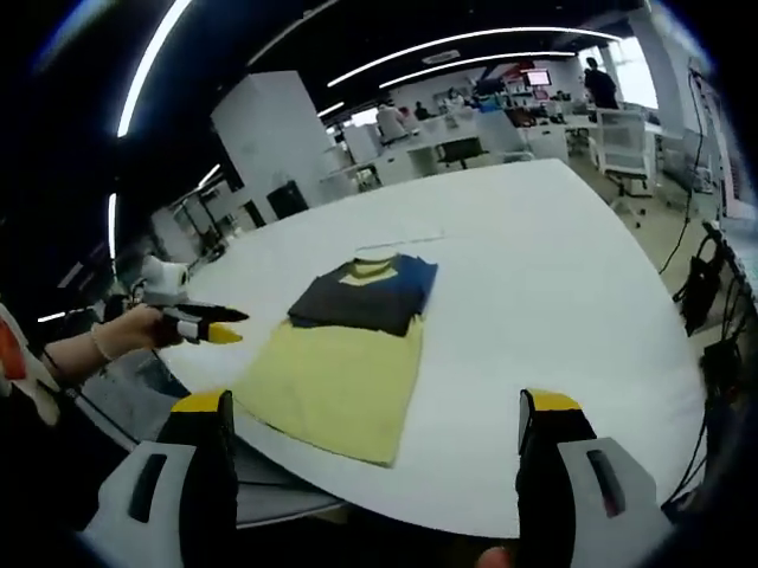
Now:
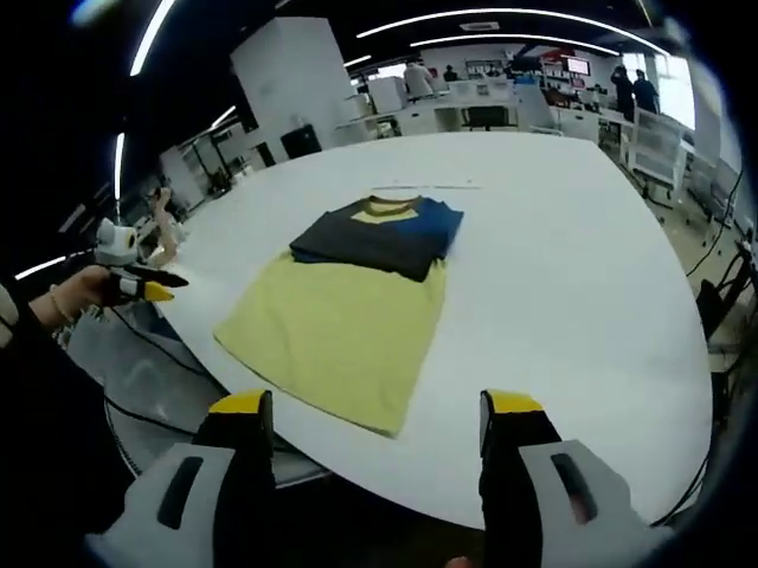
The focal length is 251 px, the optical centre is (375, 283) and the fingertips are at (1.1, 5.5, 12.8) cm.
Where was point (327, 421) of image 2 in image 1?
[335, 460]
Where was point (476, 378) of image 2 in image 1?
[458, 409]
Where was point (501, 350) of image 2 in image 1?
[478, 383]
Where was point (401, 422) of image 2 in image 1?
[395, 453]
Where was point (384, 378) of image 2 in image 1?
[378, 419]
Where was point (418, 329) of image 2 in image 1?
[403, 377]
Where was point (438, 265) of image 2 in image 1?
[416, 320]
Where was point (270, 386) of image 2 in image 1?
[284, 435]
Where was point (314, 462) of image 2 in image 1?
[328, 494]
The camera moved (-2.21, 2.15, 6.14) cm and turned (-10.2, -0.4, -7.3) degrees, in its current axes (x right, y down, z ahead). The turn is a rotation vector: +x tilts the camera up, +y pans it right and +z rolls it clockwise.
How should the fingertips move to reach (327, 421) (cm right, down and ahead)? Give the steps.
Same point in image 1: (335, 460)
Lens distortion: too large to triangulate
Depth by eye ≈ 23.7 cm
Right of the camera ≈ -5.1 cm
Down from the camera ≈ 14.9 cm
Offset = (right, down, depth) − fingertips = (-5.1, 14.9, 23.7) − (1.1, 5.5, 12.8) = (-6.2, 9.4, 10.9) cm
Between the fingers? no
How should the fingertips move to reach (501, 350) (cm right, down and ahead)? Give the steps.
Same point in image 1: (478, 383)
Lens distortion: too large to triangulate
Depth by eye ≈ 23.8 cm
Right of the camera ≈ 13.5 cm
Down from the camera ≈ 7.2 cm
Offset = (right, down, depth) − fingertips = (13.5, 7.2, 23.8) − (1.1, 5.5, 12.8) = (12.4, 1.7, 11.0) cm
Between the fingers? no
